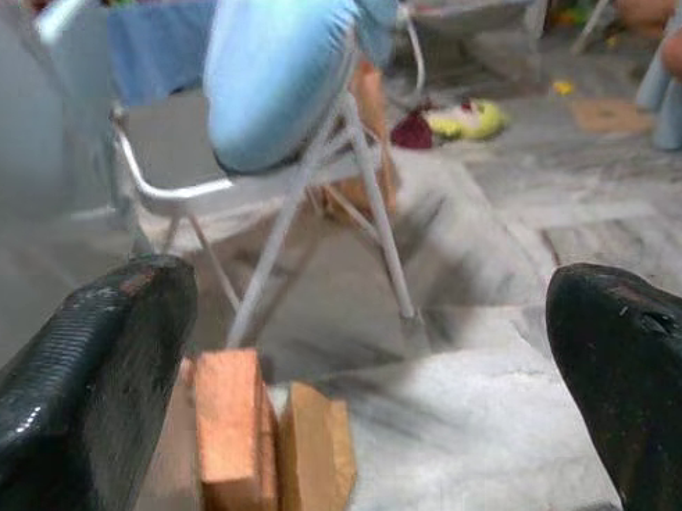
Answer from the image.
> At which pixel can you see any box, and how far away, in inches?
(249, 454), 28.4 in
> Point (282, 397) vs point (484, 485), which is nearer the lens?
point (484, 485)
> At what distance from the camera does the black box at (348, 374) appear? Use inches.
no black box visible
